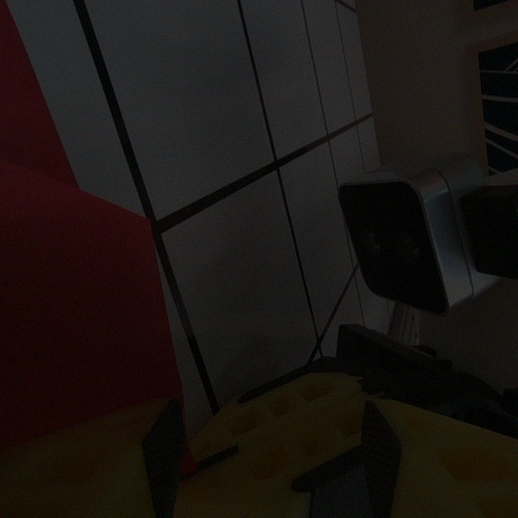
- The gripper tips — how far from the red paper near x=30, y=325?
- It's 52 mm.
